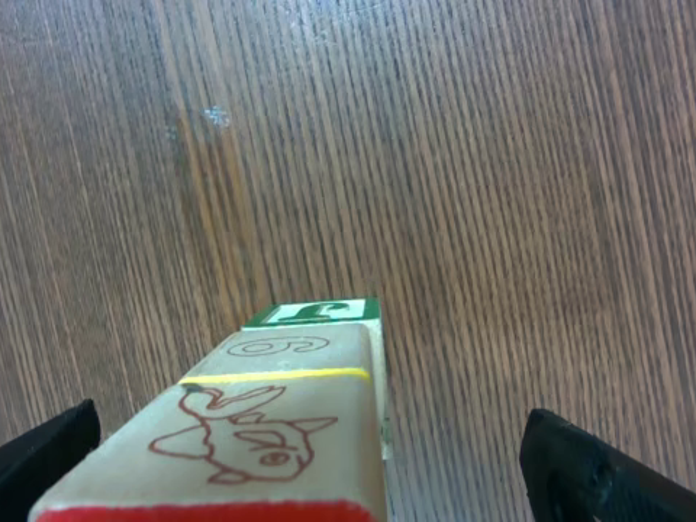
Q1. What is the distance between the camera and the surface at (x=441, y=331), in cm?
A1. 12.7

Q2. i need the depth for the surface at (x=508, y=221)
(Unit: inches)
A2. 4.9

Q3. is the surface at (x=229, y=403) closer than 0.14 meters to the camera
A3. Yes

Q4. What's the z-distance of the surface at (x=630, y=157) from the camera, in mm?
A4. 123

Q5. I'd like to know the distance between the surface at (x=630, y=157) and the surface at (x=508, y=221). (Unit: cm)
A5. 3.3

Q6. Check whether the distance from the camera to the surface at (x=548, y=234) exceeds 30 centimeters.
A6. No

